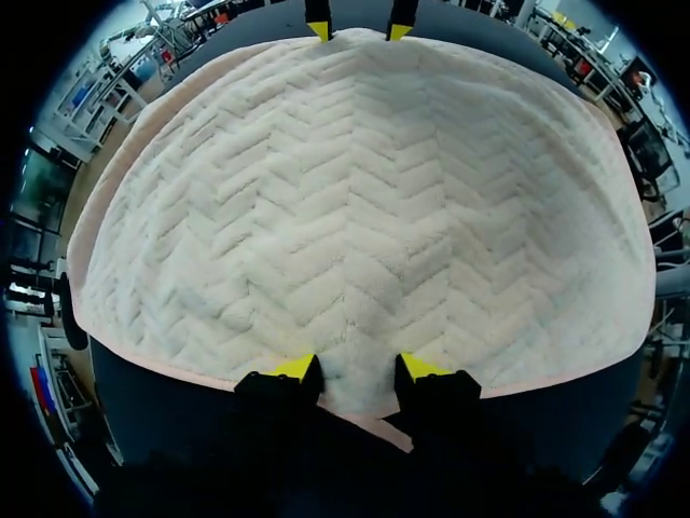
depth reading for the towel at 356,216 = 4 inches
depth reading for pixel 459,248 = 4 inches
depth reading for pixel 447,239 = 4 inches
depth reading for pixel 339,202 = 4 inches
depth reading for pixel 399,316 = 4 inches
depth reading for pixel 396,226 = 4 inches
